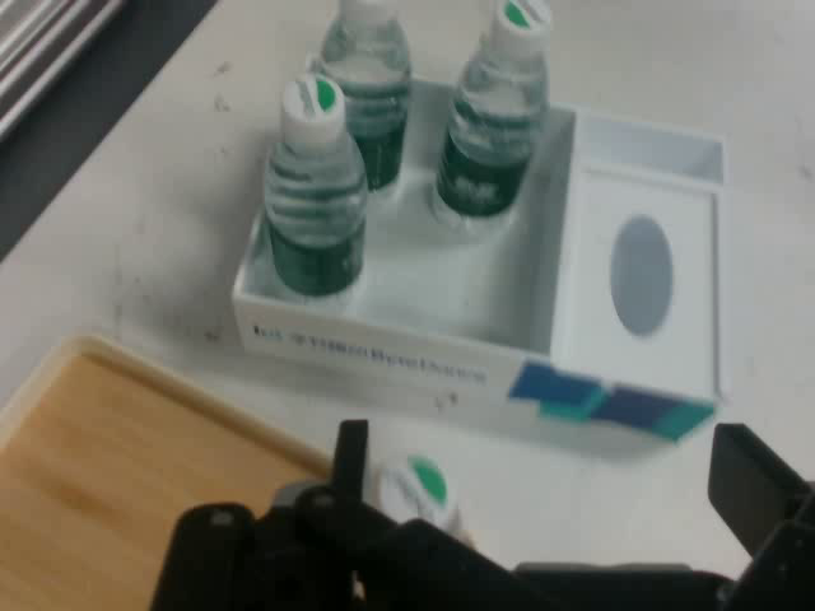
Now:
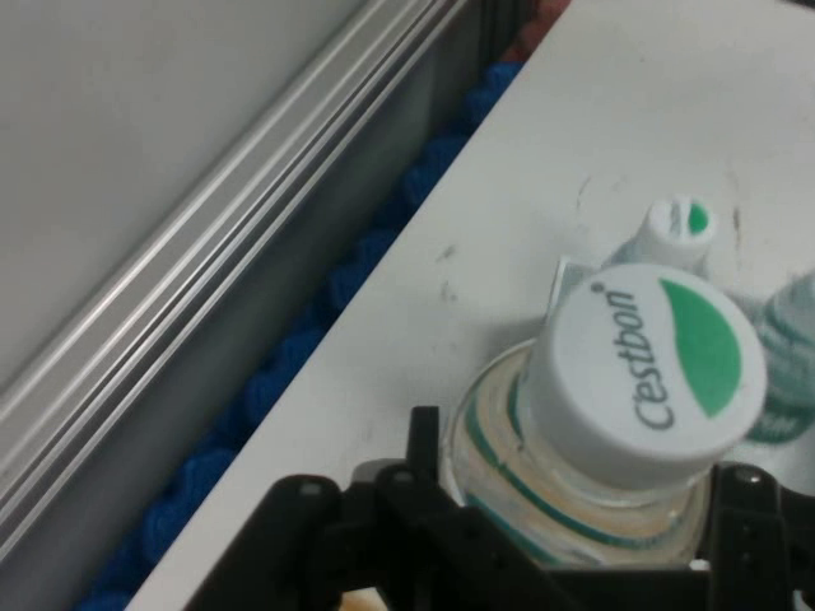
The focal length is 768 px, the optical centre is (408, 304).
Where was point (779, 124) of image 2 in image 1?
out of view
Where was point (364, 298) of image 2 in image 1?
[141, 109]
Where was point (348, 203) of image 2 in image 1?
[146, 46]
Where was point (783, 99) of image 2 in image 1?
out of view
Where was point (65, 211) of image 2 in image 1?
out of view
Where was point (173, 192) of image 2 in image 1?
out of view
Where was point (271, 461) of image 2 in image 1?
[49, 250]
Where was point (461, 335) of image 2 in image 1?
[233, 140]
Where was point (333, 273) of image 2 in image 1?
hidden
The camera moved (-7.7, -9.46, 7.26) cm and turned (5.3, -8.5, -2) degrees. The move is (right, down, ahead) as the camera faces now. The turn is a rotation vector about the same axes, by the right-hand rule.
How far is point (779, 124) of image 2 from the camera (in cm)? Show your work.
Match in image 1: out of view, so can't triangulate
Estimated depth ≈ 63.1 cm
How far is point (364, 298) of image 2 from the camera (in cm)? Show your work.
Match in image 1: (141, 109)
Lens distortion: small
Corrected for the turn = (141, 109) rotated by (-5.3, 8.5, 2) degrees = (272, 182)
Shift in y = 182 − 298 = -116 px
Pixels from centre = 182 − 304 = -122 px
Depth = (focal length × move down − pixels from centre × move ahead) / shift = (768 × (-9.46) − (-122) × 7.26) / (-116) = (-7265.28 − (-885.72)) / (-116) = -6379.56 / (-116) = 55.0 cm
